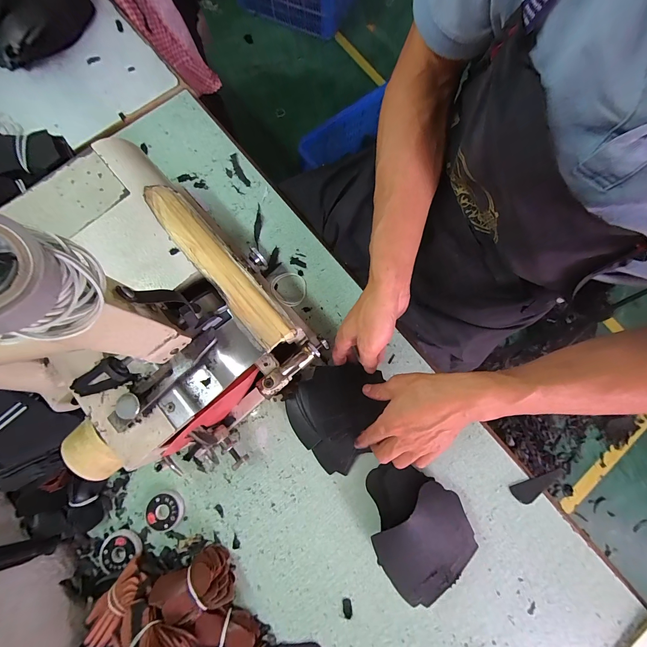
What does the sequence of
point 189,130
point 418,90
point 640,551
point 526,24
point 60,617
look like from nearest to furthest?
1. point 526,24
2. point 418,90
3. point 60,617
4. point 189,130
5. point 640,551

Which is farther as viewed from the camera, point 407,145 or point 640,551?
point 640,551

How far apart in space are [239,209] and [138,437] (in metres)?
0.372

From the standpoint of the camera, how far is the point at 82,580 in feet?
1.258

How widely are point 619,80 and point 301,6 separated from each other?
1.855 meters

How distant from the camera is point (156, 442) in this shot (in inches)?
11.48

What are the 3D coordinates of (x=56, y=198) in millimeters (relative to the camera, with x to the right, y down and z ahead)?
(-312, -147, 345)

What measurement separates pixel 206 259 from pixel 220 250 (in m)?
0.022

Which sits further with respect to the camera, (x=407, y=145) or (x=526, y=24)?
(x=407, y=145)

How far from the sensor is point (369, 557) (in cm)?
39.0

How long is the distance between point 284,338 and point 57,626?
420 mm

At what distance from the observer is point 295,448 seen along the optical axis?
1.394ft

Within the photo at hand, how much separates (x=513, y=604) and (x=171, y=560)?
0.441 metres

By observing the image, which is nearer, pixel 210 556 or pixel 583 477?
pixel 210 556

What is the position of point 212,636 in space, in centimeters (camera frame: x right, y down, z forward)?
(-13.0, 36.7, 35.3)

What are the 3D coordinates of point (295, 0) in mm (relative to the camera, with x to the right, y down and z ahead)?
(-127, -1507, 1355)

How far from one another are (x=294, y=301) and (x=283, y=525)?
1.037 feet

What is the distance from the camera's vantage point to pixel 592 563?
1.248ft

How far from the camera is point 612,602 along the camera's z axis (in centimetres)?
37.1

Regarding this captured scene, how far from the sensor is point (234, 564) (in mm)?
393

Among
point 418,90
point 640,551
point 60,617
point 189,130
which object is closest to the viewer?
point 418,90

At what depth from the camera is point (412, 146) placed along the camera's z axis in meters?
0.303

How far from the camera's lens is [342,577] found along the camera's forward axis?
38.8 centimetres
